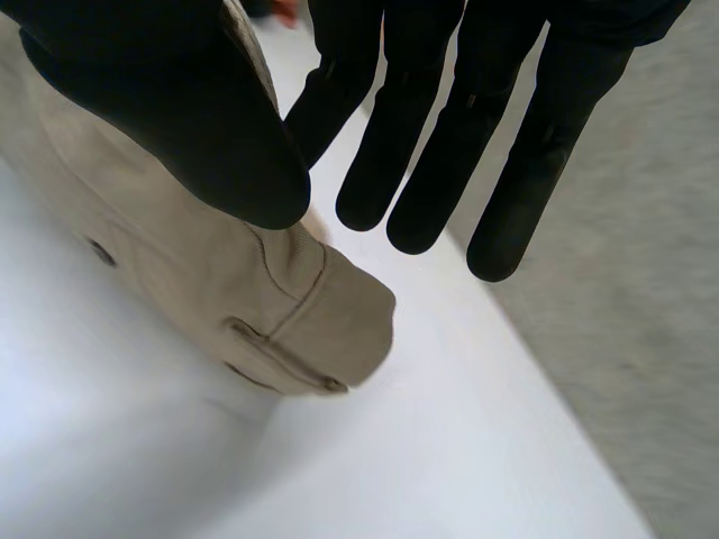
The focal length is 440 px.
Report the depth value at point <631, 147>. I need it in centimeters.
The camera is 57.4 centimeters from point <631, 147>.
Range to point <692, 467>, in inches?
22.3 inches.
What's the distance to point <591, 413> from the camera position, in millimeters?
Estimated at 645 millimeters.
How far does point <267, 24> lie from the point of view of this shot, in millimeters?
It's 737 millimeters away.
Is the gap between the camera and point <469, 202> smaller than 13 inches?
no
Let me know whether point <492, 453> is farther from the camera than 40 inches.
no
